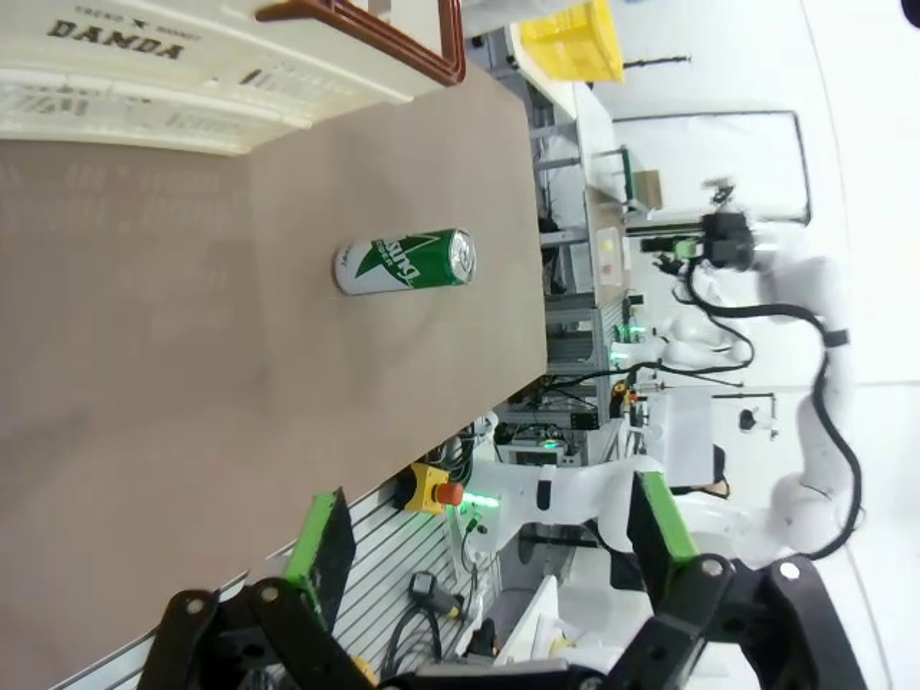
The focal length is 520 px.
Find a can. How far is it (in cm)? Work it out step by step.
Location: (433, 259)
Opposite edges: (402, 238), (407, 289)
Size in pixels = sqrt((407 - 402)^2 + (289 - 238)^2) = 51 px
Physical size: about 4.7 cm
Depth = focal length * physical size / size in pixels = 520 * 4.7 / 51 = 47.9 cm
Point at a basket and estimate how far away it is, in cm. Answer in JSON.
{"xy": [572, 43], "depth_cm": 106.3}
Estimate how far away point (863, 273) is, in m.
3.197
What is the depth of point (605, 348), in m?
2.472
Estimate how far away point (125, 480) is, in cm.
29.3
